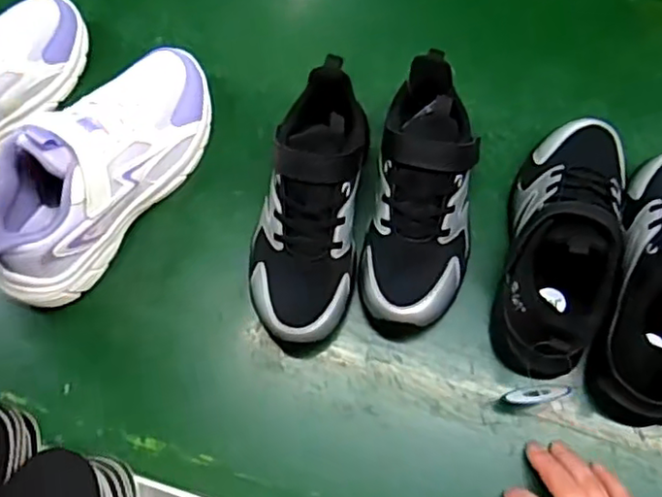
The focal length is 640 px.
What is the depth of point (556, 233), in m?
0.446
